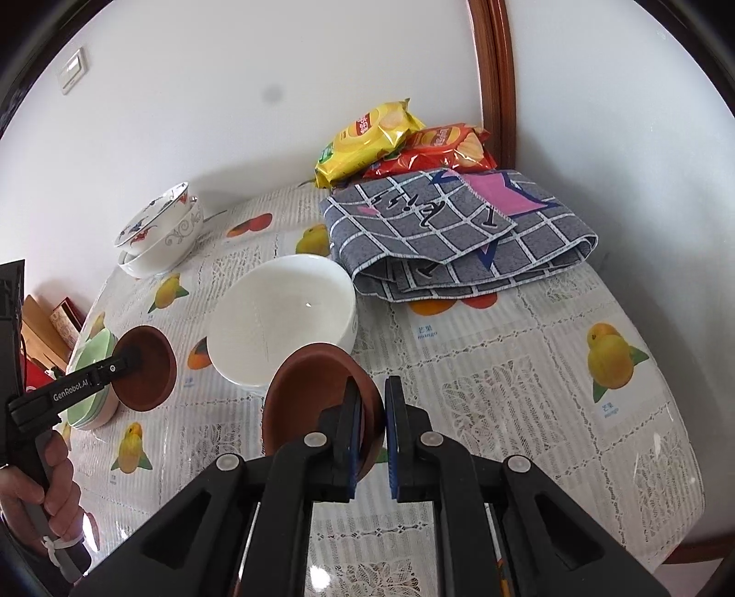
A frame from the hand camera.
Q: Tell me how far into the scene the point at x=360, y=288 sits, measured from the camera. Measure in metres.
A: 0.217
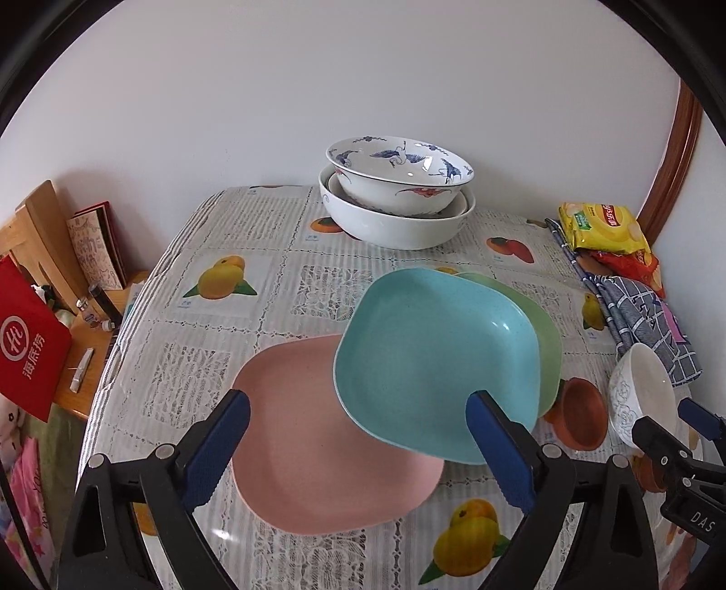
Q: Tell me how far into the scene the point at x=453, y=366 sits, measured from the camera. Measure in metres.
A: 0.200
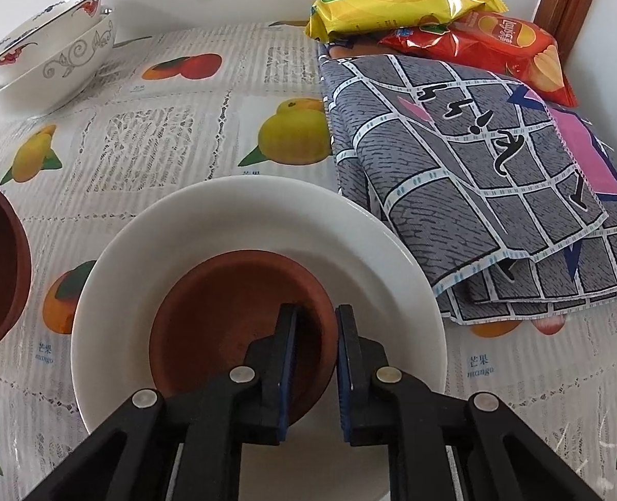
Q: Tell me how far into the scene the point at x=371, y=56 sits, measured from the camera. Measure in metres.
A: 0.187
